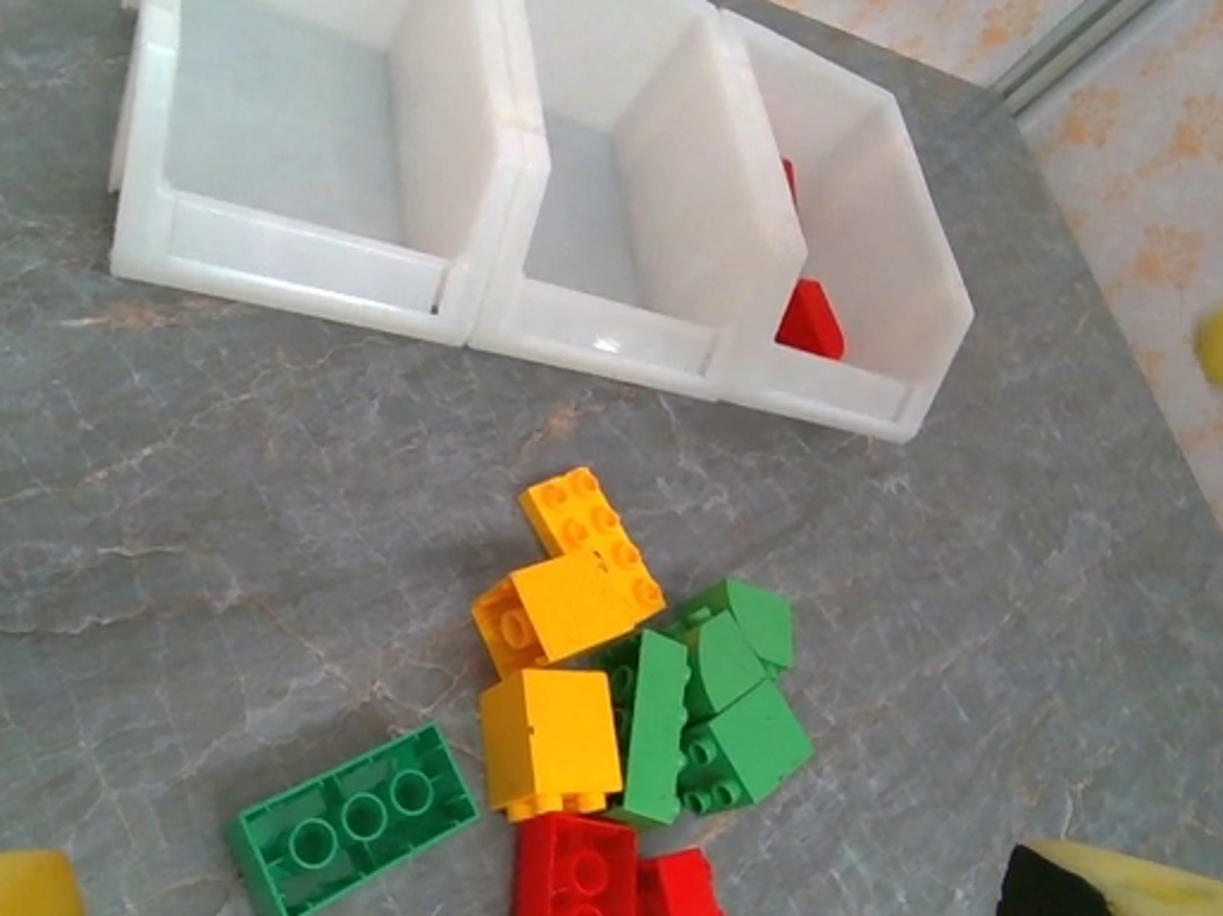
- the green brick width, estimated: 1.3in
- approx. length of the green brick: 2.6in
